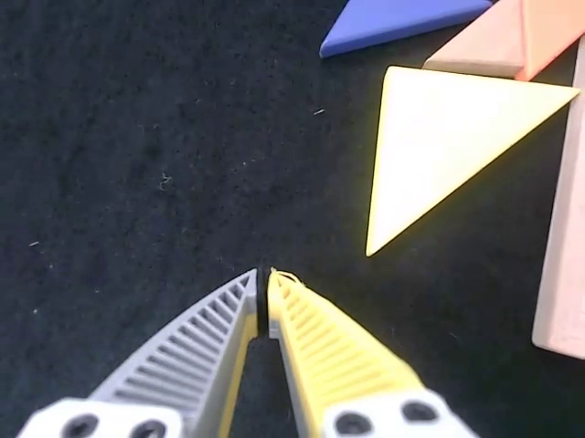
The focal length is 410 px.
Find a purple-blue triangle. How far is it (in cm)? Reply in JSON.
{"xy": [401, 16], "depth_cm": 15.0}
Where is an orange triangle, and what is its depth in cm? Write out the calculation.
Position in the image: (552, 32)
Edges: (524, 40), (576, 40)
Apparent size = 576 − 524 = 52 px
Actual size ≈ 1.9 cm
Depth = focal length × actual size ÷ apparent size = 410 × 1.9 ÷ 52 = 15.0 cm
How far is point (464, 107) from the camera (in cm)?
14.1
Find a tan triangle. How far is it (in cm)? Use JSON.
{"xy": [476, 57], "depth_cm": 14.7}
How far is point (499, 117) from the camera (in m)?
0.140
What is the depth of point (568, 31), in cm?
14.3
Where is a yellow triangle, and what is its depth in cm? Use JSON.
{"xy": [439, 145], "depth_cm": 13.8}
